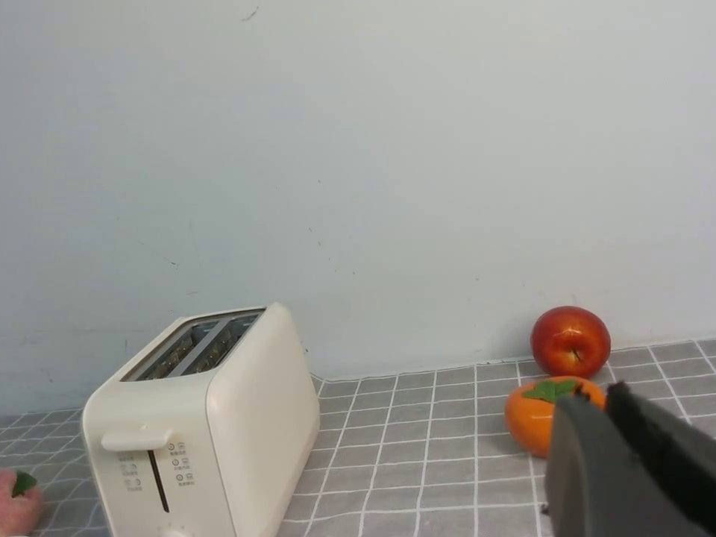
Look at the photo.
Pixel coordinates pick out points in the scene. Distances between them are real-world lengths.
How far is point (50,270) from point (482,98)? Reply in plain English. The segment joining point (50,270) and point (482,98) has a length of 602 millimeters.
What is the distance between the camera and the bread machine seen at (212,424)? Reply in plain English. The z-distance from the camera to the bread machine seen at (212,424) is 502 millimeters.
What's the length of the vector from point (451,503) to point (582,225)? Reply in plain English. The estimated distance from point (582,225) to point (451,503) is 352 millimeters.
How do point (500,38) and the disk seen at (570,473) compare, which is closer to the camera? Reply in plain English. I can't tell, because I don't see any disk.
